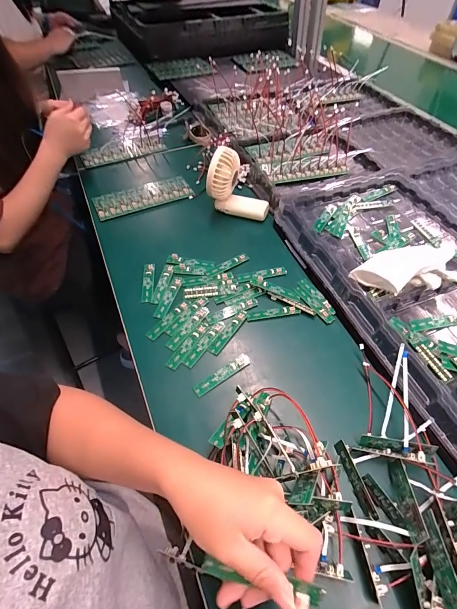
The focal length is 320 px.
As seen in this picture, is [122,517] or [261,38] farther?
[261,38]

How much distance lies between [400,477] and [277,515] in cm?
19.5

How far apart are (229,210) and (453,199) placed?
1.461ft

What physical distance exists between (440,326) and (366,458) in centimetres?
22.1

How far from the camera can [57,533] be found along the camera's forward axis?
0.218m

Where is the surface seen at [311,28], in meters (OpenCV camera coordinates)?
(0.302, -0.963, 1.158)

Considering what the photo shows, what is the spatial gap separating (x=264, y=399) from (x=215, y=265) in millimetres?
256

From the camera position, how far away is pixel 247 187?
0.709m

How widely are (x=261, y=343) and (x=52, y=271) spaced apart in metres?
0.652

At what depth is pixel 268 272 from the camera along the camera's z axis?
0.540 m

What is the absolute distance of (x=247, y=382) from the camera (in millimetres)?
422

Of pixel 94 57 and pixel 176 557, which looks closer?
pixel 176 557

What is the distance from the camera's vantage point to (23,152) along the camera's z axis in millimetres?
705

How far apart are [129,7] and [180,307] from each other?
1.169 metres

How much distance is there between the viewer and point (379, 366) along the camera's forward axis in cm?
40.3

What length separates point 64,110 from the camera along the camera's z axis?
69.1 centimetres

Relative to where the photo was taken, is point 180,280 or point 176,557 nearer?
point 176,557

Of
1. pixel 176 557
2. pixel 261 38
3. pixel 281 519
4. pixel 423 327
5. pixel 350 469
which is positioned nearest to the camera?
pixel 281 519

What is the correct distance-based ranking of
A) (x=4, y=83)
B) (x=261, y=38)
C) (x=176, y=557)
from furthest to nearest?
1. (x=261, y=38)
2. (x=4, y=83)
3. (x=176, y=557)

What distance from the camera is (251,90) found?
2.977 ft

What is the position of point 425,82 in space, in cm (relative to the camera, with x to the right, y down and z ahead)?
(83.0, -91.8, 131.4)

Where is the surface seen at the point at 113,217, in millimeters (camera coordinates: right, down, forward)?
(-221, -165, 657)

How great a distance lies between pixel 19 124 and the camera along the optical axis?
0.697 m
